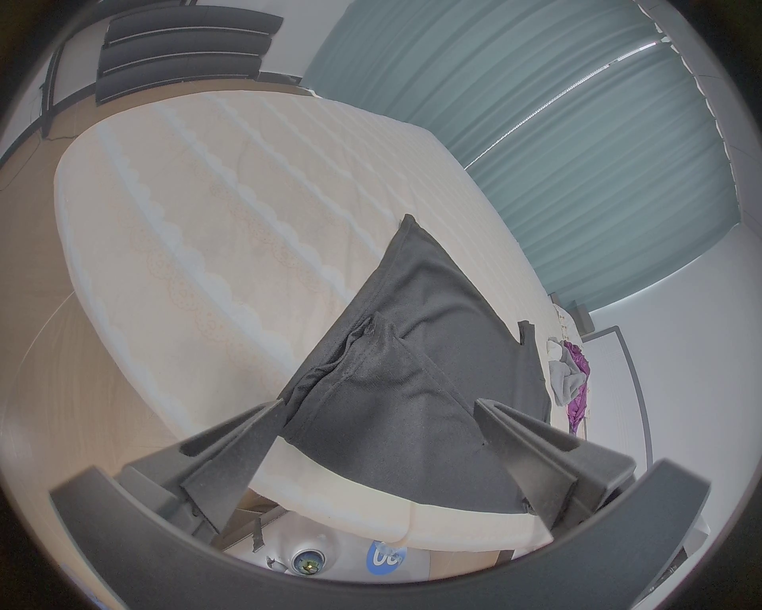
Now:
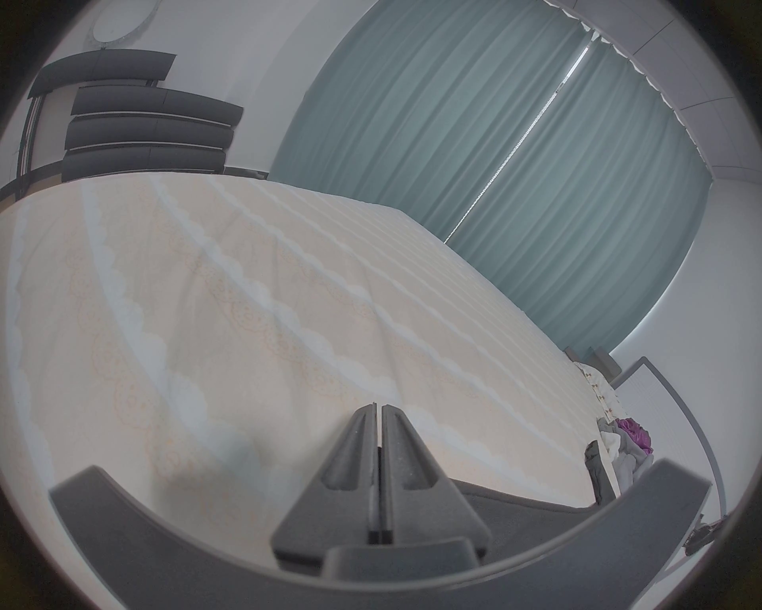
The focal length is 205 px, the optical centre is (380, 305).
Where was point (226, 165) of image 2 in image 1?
[261, 70]
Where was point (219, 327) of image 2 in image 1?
[360, 174]
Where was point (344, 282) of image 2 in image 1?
[395, 173]
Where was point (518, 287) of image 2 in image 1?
[521, 226]
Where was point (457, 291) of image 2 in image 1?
[456, 199]
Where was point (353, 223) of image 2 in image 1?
[395, 142]
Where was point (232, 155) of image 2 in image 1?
[267, 61]
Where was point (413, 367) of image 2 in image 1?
[422, 210]
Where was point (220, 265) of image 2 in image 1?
[350, 154]
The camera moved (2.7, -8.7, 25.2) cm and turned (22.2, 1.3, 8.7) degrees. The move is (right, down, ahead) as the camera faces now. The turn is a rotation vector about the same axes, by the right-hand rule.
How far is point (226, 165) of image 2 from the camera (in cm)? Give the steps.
Match in image 1: (261, 70)
Lens distortion: too large to triangulate
Estimated depth ≈ 122.6 cm
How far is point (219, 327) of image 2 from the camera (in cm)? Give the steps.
Match in image 1: (360, 174)
Lens distortion: too large to triangulate
Estimated depth ≈ 9.4 cm
